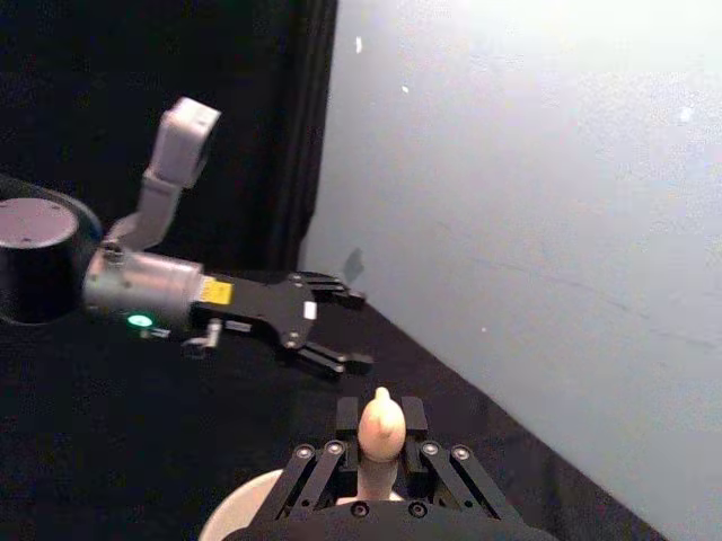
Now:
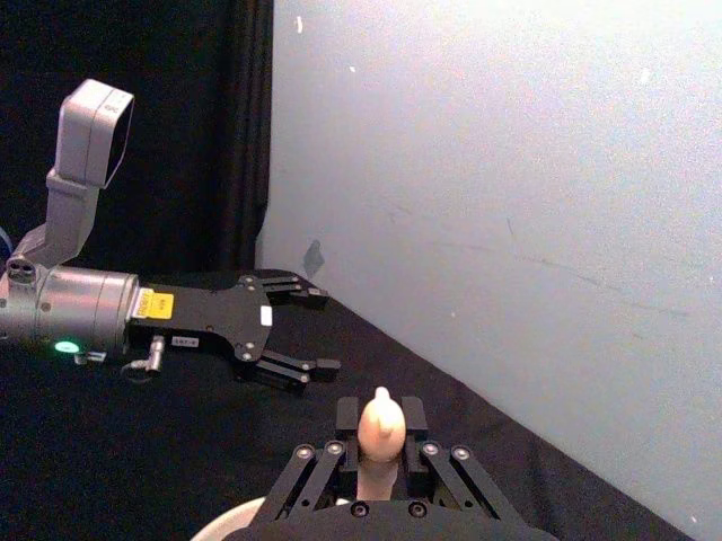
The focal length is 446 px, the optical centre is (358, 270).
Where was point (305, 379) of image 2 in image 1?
[340, 369]
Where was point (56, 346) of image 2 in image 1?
[131, 319]
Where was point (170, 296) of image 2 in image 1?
[228, 285]
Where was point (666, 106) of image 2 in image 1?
[706, 144]
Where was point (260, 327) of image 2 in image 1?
[303, 320]
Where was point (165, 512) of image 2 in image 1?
[206, 476]
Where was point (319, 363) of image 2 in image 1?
[354, 357]
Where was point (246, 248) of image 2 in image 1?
[291, 250]
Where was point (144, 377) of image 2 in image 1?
[202, 352]
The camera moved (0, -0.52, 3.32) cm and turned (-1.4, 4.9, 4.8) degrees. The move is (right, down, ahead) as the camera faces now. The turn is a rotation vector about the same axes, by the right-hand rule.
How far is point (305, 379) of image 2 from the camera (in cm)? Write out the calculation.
Same point in image 1: (340, 369)
Lens distortion: small
Corrected for the turn = (340, 369) rotated by (1.4, -4.9, -4.8) degrees = (310, 361)
Disparity in y = 361 - 379 = -18 px
Pixels from centre = 361 - 270 = 91 px
Depth = (focal length * move down - pixels from centre * move ahead) / disparity = (446 * (-0.52) - 91 * 3.32) / (-18) = (-231.92 - 302.12) / (-18) = -534.04 / (-18) = 29.7 cm
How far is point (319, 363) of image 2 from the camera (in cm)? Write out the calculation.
Same point in image 1: (354, 357)
Lens distortion: small
Corrected for the turn = (354, 357) rotated by (1.4, -4.9, -4.8) degrees = (323, 348)
Disparity in y = 348 - 363 = -15 px
Pixels from centre = 348 - 270 = 78 px
Depth = (focal length * move down - pixels from centre * move ahead) / disparity = (446 * (-0.52) - 78 * 3.32) / (-15) = (-231.92 - 258.96) / (-15) = -490.88 / (-15) = 32.7 cm
